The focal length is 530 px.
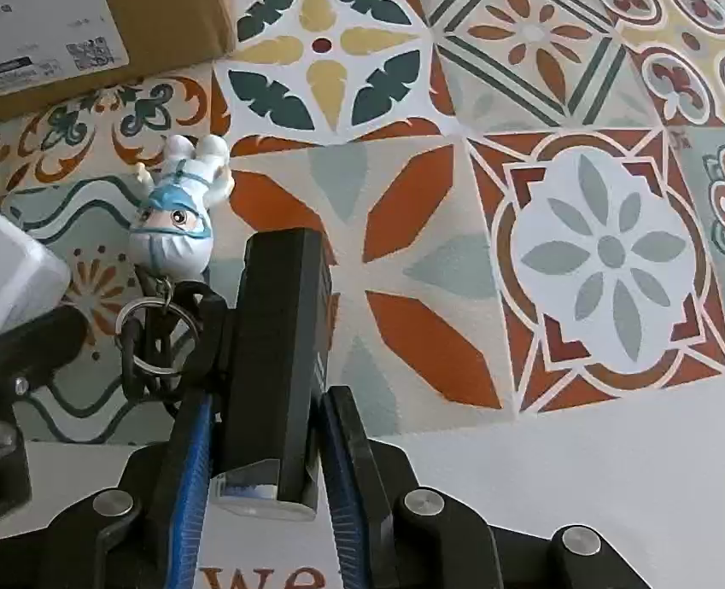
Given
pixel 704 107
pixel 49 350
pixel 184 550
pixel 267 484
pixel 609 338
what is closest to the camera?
pixel 184 550

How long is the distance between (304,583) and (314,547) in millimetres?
12

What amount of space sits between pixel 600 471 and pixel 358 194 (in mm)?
124

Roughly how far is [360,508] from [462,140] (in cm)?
14.3

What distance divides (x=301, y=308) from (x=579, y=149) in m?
0.13

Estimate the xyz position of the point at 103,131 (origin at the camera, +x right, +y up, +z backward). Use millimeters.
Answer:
(-104, 67, -189)

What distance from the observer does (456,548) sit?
0.07m

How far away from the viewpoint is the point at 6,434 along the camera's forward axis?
9.2cm

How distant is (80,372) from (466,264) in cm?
13.5

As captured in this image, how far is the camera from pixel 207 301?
0.13 meters

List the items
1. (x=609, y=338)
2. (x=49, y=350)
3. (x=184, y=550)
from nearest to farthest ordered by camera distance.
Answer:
(x=184, y=550) → (x=49, y=350) → (x=609, y=338)

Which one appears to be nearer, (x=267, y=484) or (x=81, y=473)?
(x=267, y=484)

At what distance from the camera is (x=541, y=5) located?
20.7 centimetres

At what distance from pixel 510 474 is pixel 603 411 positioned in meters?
0.04

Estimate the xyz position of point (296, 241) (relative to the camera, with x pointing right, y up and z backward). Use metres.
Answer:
(-0.017, 0.014, -0.133)

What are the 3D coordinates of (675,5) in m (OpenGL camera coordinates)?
(0.174, 0.145, -0.211)

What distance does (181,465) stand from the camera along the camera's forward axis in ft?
0.28

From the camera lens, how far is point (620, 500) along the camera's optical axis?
14.8 centimetres

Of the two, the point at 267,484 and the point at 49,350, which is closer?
the point at 267,484

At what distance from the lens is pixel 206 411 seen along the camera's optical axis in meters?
0.11

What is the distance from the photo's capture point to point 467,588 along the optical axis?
0.06m

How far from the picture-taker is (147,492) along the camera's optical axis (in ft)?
0.26

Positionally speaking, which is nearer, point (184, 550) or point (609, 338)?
point (184, 550)
